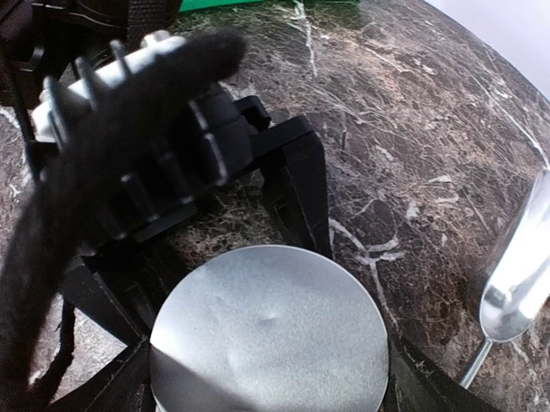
Query: So how far away from us is point (x=420, y=314) in this picture?
A) 15.8cm
B) 9.2cm
Result: A) 15.8cm
Query: Which sits further from the lens, point (x=354, y=187) or point (x=147, y=397)?
A) point (x=354, y=187)
B) point (x=147, y=397)
Result: A) point (x=354, y=187)
Query: How far are point (x=454, y=222) and point (x=491, y=75) from each other?
A) 22.9cm
B) 13.9cm
Result: A) 22.9cm
Query: Checking: how far is point (x=420, y=314) from point (x=124, y=311)?
A) 10.0cm
B) 26.9cm
C) 16.4cm
D) 6.1cm
Result: C) 16.4cm
Query: Checking: how far is point (x=124, y=311) from my camera right now?
A) 36.8cm
B) 68.9cm
C) 19.6cm
D) 10.5cm
Result: D) 10.5cm
